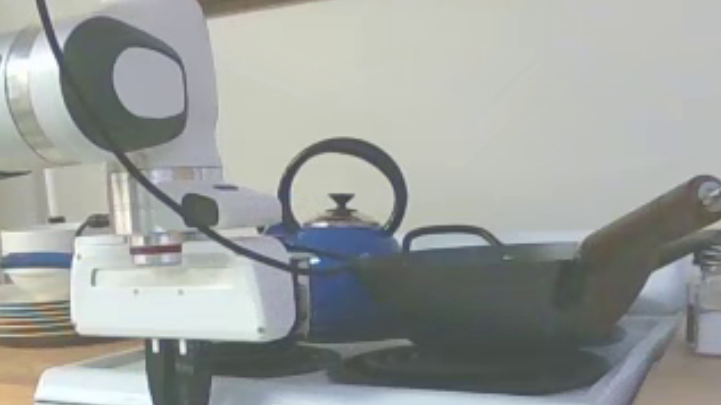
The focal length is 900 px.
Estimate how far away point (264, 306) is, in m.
0.617
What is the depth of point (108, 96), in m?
0.551
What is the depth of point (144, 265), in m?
0.679
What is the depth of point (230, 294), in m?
0.633
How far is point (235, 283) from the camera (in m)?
0.630
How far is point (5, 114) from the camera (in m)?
0.568
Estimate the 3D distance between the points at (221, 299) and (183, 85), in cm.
14.9
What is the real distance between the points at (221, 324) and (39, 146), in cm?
17.1
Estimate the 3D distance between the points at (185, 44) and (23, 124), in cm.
13.5
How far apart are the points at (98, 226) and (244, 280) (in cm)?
16.3
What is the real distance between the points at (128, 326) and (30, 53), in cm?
22.1
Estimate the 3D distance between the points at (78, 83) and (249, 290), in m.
0.174
